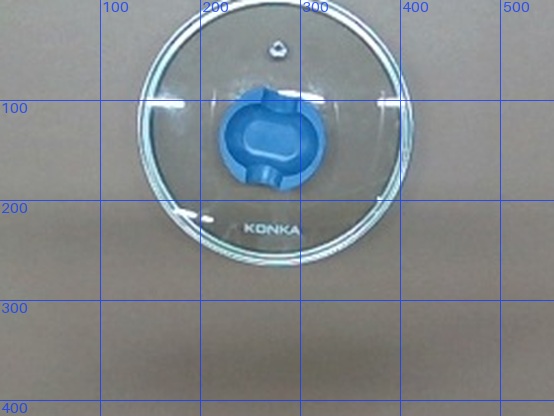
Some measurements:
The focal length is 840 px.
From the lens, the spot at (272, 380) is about 567 mm away.
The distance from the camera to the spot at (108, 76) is 530 mm.
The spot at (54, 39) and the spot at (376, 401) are 316 mm apart.
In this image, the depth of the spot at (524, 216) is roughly 542 mm.
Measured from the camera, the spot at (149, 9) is 522 mm away.
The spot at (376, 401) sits 569 mm from the camera.
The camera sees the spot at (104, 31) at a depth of 525 mm.
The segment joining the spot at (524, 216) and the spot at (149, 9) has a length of 271 mm.
